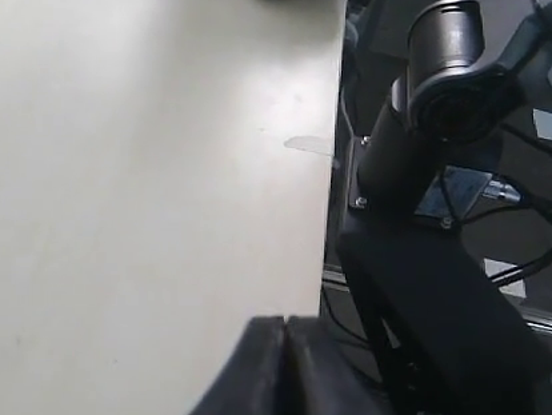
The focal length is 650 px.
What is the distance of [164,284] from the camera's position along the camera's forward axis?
1.573 ft

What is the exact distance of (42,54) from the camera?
608 mm

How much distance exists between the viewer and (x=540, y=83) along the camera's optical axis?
0.408 metres

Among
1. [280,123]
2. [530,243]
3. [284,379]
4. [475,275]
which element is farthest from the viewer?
[530,243]

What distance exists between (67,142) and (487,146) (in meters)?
0.335

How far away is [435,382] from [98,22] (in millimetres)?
457

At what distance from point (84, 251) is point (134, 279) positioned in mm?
43

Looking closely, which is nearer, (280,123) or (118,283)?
(118,283)

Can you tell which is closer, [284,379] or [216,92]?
[284,379]

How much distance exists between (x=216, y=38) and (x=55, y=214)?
0.262m

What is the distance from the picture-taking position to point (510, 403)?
469 mm

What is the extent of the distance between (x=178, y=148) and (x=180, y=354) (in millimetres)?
189

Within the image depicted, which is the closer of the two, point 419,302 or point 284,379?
point 284,379

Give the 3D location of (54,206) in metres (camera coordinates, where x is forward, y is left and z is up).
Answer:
(0.507, 0.170, 0.001)

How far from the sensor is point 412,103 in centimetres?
42.5

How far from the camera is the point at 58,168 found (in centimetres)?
53.0

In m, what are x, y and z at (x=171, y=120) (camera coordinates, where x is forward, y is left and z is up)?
(0.583, 0.093, 0.077)

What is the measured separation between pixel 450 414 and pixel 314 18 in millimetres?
432

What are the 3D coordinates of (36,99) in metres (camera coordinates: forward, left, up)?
(0.572, 0.207, 0.094)

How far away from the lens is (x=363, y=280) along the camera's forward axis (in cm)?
52.1

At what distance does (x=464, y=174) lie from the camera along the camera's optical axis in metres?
0.486

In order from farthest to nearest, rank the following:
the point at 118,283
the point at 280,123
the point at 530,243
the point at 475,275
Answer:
the point at 530,243
the point at 280,123
the point at 475,275
the point at 118,283

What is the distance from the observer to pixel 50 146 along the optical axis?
54.3cm
